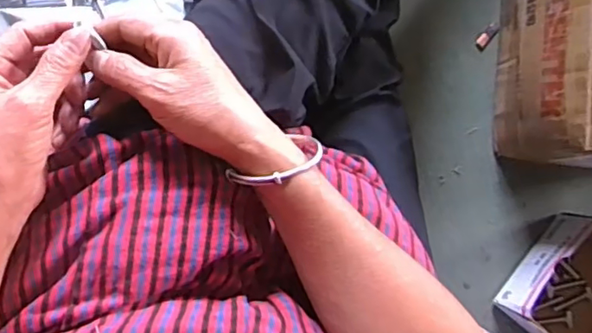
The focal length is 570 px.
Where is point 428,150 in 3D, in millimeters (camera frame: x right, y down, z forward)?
(162, -21, 727)

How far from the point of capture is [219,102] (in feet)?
1.092

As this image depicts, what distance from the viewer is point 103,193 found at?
346mm

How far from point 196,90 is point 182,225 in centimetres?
8.4

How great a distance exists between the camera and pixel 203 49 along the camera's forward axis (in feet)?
1.116

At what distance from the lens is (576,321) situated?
745mm

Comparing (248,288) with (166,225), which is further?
(248,288)

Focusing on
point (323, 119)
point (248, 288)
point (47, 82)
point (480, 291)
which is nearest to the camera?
point (47, 82)

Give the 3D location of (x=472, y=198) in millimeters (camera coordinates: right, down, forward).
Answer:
(218, 39, 738)

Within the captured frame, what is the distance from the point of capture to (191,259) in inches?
13.68

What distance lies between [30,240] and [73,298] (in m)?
0.050

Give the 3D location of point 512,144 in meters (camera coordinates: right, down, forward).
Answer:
(0.253, -0.026, 0.697)

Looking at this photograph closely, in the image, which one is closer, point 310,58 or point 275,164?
point 275,164

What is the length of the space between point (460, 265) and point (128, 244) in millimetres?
507

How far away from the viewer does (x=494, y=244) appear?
0.750 meters

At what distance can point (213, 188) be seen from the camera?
1.176 ft

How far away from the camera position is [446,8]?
729 millimetres

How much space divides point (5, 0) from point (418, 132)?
1.700ft

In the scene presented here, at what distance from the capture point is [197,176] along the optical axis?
0.358 meters

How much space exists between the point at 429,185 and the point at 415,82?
0.130m

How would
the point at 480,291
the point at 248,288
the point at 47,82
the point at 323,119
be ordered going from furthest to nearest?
the point at 480,291 → the point at 323,119 → the point at 248,288 → the point at 47,82
